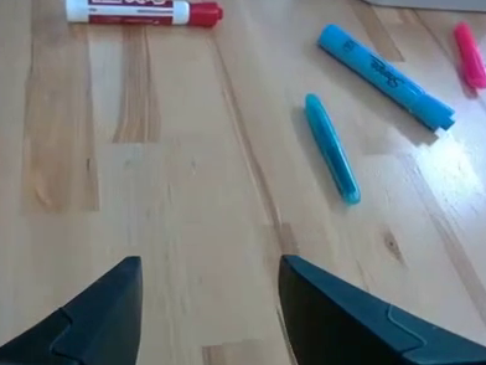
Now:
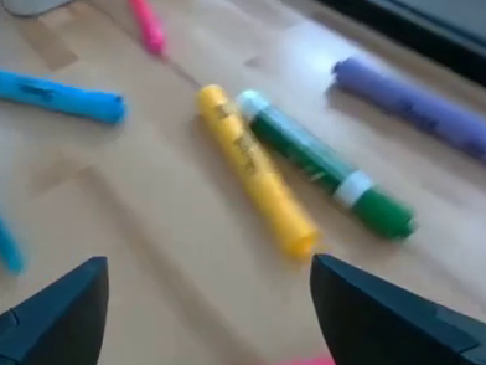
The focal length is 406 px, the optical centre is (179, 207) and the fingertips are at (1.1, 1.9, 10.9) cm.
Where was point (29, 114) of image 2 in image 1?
[361, 86]
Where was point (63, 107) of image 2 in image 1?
[398, 96]
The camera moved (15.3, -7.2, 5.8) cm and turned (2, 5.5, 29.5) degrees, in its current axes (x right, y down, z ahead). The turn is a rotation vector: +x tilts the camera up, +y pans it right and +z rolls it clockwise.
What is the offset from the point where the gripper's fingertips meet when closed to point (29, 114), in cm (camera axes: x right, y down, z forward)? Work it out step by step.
Same point in image 1: (361, 86)
Lens distortion: small
Corrected for the turn = (361, 86) rotated by (-2, -5.5, -29.5) degrees = (241, 43)
Shift in x = 241 - 29 = 212 px
Pixels from centre = 241 - 179 = 62 px
Depth = (focal length × move right - pixels from centre × move ahead) / shift = (406 × 15.3 - 62 × 5.8) / 212 = (6211.8 - 359.6) / 212 = 5852.2 / 212 = 27.6 cm
Right of the camera = (x - centre x) × depth / focal length = (29 - 179) × 27.6 / 406 = -10.2 cm
Down from the camera = (y - centre y) × depth / focal length = (114 - 207) × 27.6 / 406 = -6.3 cm
Offset = (right, down, depth) - fingertips = (-10.2, -6.3, 27.6) - (1.1, 1.9, 10.9) = (-11.3, -8.2, 16.7) cm
Between the fingers? no
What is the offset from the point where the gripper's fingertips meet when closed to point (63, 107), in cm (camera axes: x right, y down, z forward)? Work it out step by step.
Same point in image 1: (398, 96)
Lens distortion: small
Corrected for the turn = (398, 96) rotated by (-2, -5.5, -29.5) degrees = (275, 35)
Shift in x = 275 - 63 = 212 px
Pixels from centre = 275 - 179 = 96 px
Depth = (focal length × move right - pixels from centre × move ahead) / shift = (406 × 15.3 - 96 × 5.8) / 212 = (6211.8 - 556.8) / 212 = 5655 / 212 = 26.7 cm
Right of the camera = (x - centre x) × depth / focal length = (63 - 179) × 26.7 / 406 = -7.6 cm
Down from the camera = (y - centre y) × depth / focal length = (107 - 207) × 26.7 / 406 = -6.6 cm
Offset = (right, down, depth) - fingertips = (-7.6, -6.6, 26.7) - (1.1, 1.9, 10.9) = (-8.7, -8.5, 15.8) cm
Between the fingers? no
